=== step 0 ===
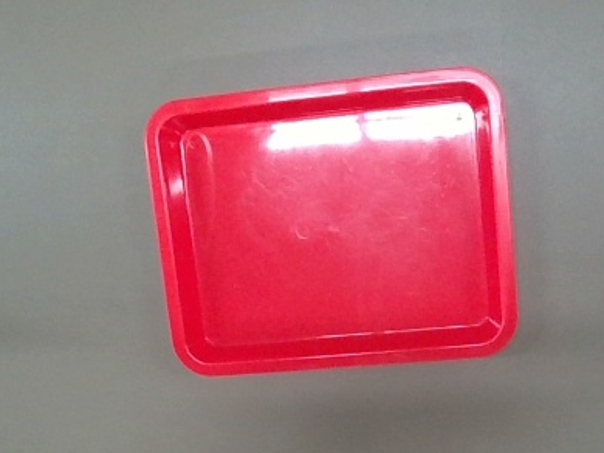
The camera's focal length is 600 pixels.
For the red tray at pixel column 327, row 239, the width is 33.4 centimetres.
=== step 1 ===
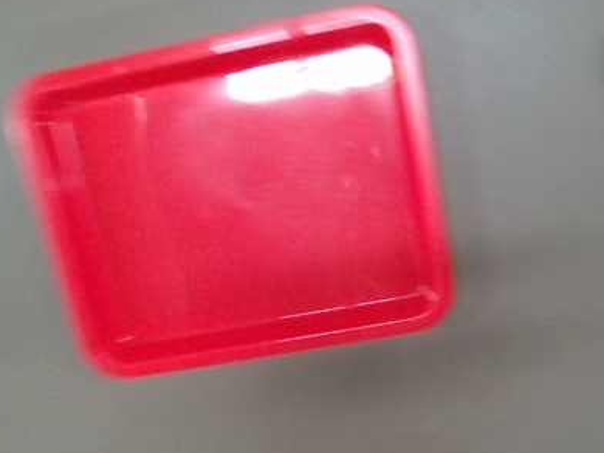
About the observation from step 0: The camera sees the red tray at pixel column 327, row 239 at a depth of 58.9 centimetres.
